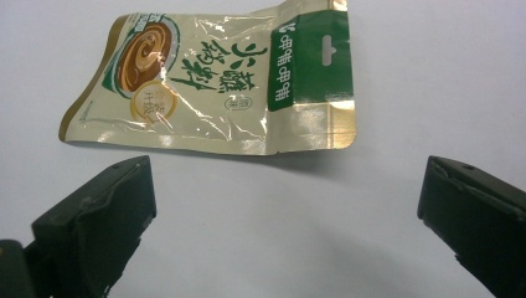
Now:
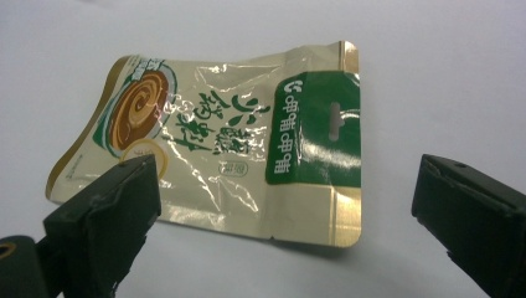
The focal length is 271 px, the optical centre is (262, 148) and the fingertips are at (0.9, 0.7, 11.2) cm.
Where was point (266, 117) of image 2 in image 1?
[264, 57]
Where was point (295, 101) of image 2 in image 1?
[290, 39]
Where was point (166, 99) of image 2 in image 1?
[171, 47]
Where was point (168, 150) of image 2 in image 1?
[177, 90]
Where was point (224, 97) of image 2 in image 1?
[225, 45]
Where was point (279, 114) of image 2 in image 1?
[276, 52]
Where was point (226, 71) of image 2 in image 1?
[225, 22]
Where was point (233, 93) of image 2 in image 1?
[233, 42]
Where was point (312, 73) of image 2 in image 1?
[304, 15]
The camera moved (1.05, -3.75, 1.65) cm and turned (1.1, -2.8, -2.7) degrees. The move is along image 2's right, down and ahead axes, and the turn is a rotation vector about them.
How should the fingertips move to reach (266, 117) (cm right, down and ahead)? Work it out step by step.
Same point in image 1: (264, 57)
Lens distortion: small
With the camera's turn undone = (264, 57) rotated by (-1.1, 2.8, 2.7) degrees = (281, 63)
Disparity in y = 63 - 117 = -54 px
Pixels from centre = 63 - 148 = -85 px
Depth = (focal length · move down - pixels from centre · move ahead) / disparity = (271 · (-3.75) - (-85) · 1.65) / (-54) = (-1016.25 - (-140.25)) / (-54) = -876 / (-54) = 16.2 cm
Right of the camera = (x - centre x) · depth / focal length = (266 - 262) · 16.2 / 271 = 0.2 cm
Down from the camera = (y - centre y) · depth / focal length = (117 - 148) · 16.2 / 271 = -1.9 cm
From the fingertips = (right, down, depth) - fingertips = (0.2, -1.9, 16.2) - (0.9, 0.7, 11.2) = (-0.7, -2.6, 5.0) cm
Would the fingertips close on that exact spot? no
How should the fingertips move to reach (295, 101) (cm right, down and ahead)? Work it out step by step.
Same point in image 1: (290, 39)
Lens distortion: small
With the camera's turn undone = (290, 39) rotated by (-1.1, 2.8, 2.7) degrees = (308, 46)
Disparity in y = 46 - 101 = -55 px
Pixels from centre = 46 - 148 = -102 px
Depth = (focal length · move down - pixels from centre · move ahead) / disparity = (271 · (-3.75) - (-102) · 1.65) / (-55) = (-1016.25 - (-168.3)) / (-55) = -847.95 / (-55) = 15.4 cm
Right of the camera = (x - centre x) · depth / focal length = (295 - 262) · 15.4 / 271 = 1.9 cm
Down from the camera = (y - centre y) · depth / focal length = (101 - 148) · 15.4 / 271 = -2.7 cm
From the fingertips = (right, down, depth) - fingertips = (1.9, -2.7, 15.4) - (0.9, 0.7, 11.2) = (1.0, -3.4, 4.2) cm
Would the fingertips close on that exact spot? no
